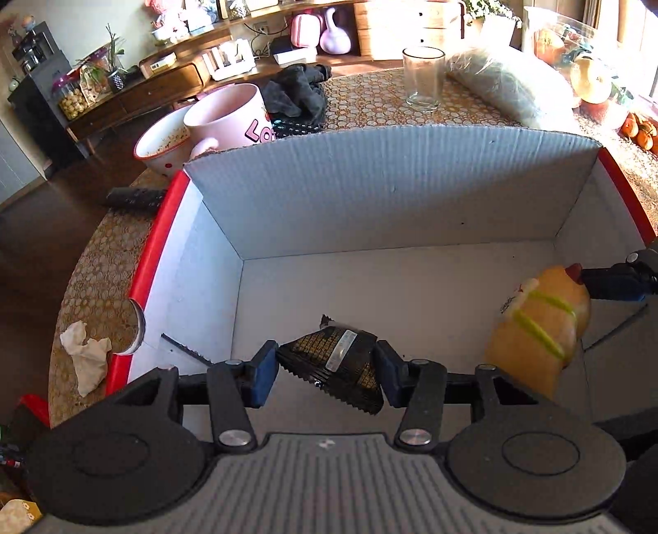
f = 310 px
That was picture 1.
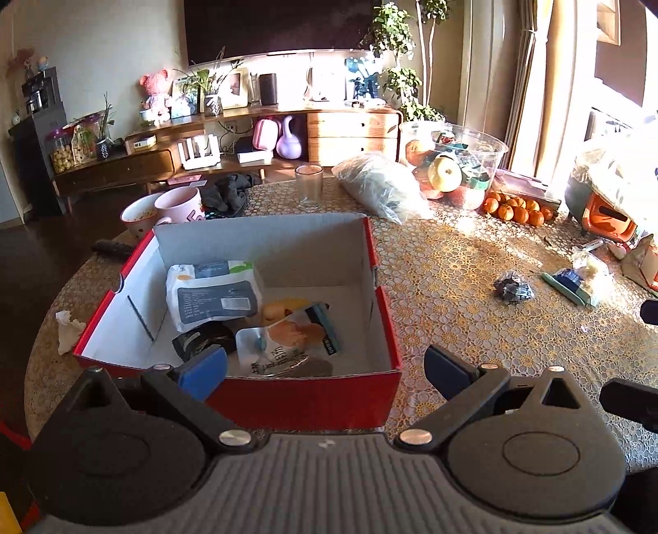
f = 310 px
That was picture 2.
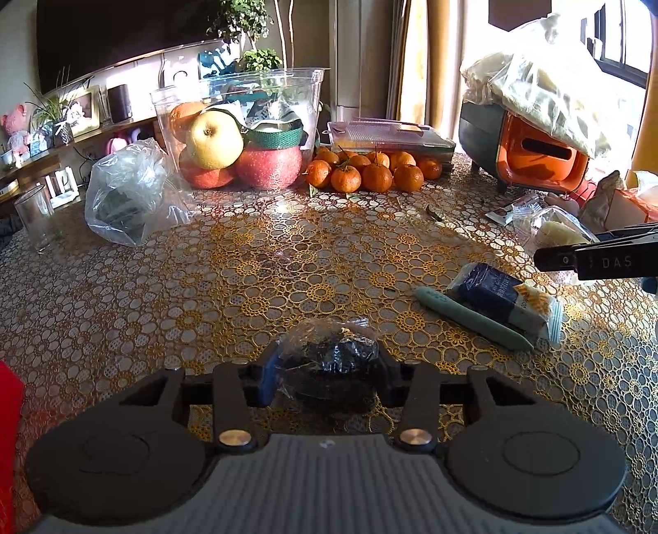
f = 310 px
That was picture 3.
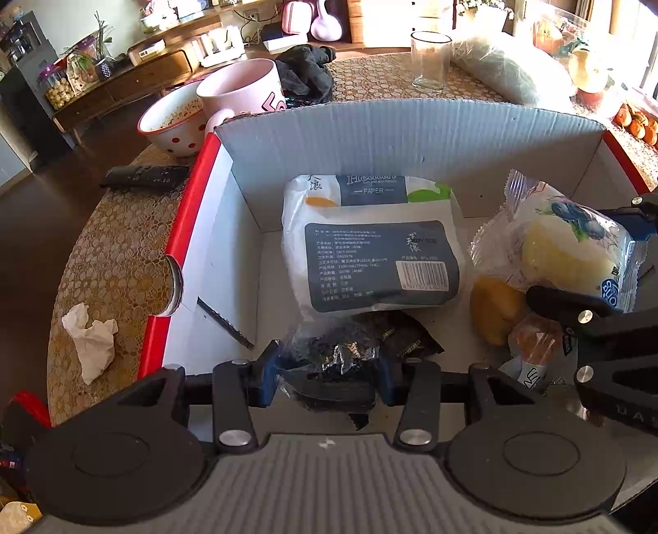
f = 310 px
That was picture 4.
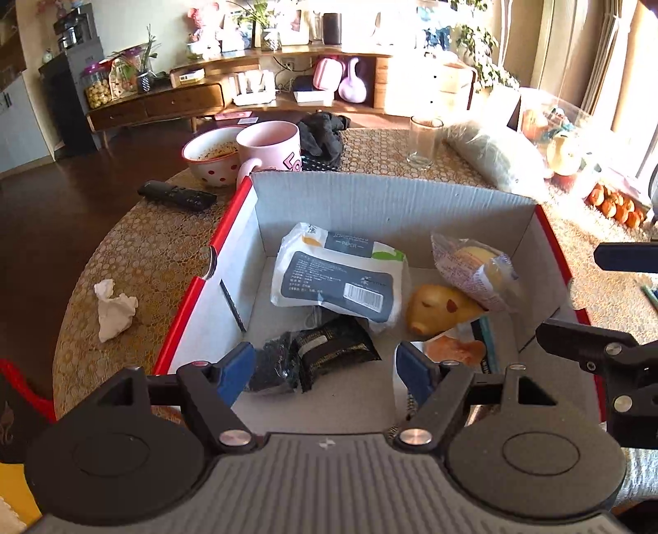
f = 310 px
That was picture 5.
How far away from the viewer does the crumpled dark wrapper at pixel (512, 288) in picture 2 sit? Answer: 371 mm
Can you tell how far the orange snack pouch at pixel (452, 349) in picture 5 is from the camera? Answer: 233 mm
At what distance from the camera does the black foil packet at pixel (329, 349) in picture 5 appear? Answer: 237 mm
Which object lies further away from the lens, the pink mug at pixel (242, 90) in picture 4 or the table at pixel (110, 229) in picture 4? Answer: the table
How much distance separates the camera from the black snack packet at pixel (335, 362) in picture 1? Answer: 133 mm
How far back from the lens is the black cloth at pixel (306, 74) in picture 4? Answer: 332 mm
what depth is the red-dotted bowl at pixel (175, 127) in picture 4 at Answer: 273 mm
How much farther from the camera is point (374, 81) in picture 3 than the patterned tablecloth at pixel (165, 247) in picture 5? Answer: 892 mm
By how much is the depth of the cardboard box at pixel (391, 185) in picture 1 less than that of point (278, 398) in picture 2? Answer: 28 mm
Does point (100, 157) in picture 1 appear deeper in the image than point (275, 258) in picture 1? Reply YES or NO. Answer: YES
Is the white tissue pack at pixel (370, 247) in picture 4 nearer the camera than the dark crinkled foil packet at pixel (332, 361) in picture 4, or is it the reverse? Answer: the dark crinkled foil packet
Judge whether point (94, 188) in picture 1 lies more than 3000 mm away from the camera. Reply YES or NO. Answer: NO
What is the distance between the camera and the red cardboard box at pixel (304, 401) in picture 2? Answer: 215 mm
